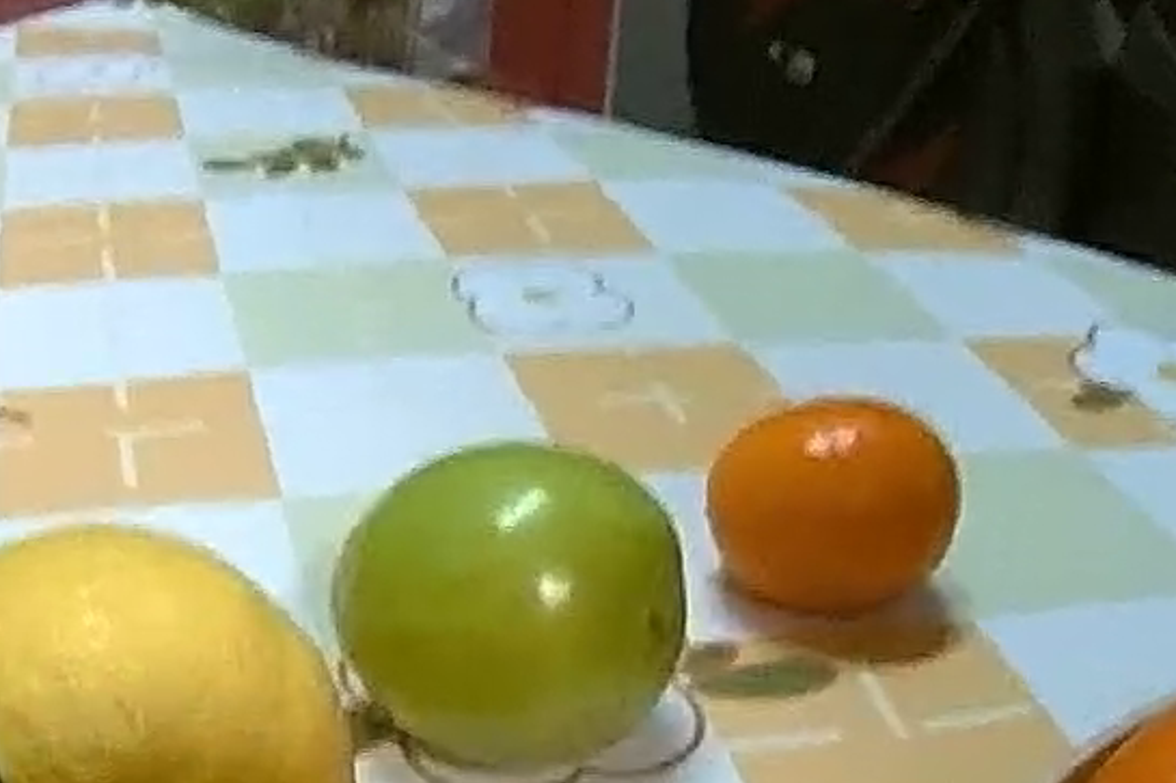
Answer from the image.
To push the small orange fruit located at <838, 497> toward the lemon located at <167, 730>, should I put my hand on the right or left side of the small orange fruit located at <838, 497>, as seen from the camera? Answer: right
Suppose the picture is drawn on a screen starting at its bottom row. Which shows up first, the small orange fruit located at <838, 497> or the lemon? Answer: the lemon
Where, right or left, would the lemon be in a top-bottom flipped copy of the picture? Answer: left
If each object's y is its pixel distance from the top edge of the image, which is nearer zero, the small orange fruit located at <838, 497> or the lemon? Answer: the small orange fruit
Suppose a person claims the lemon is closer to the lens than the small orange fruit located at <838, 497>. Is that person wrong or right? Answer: right
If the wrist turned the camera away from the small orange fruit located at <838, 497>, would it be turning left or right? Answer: left
